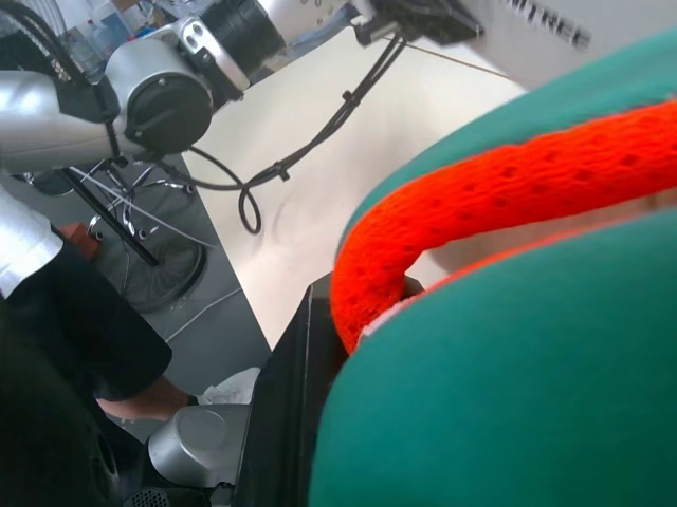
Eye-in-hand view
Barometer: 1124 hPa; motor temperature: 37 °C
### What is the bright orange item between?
Two smooth green surfaces

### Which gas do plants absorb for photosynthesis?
Carbon dioxide

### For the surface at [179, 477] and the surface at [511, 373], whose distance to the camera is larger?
surface at [179, 477]

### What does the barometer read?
The barometer reads 1124 hPa.

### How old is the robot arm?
Can't tell from the photo

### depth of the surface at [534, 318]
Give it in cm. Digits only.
5.8

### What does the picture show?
A close-up of a bright orange textured item between green surfaces, with a silver robot arm, a pale tabletop and part of a person in black shorts behind it.

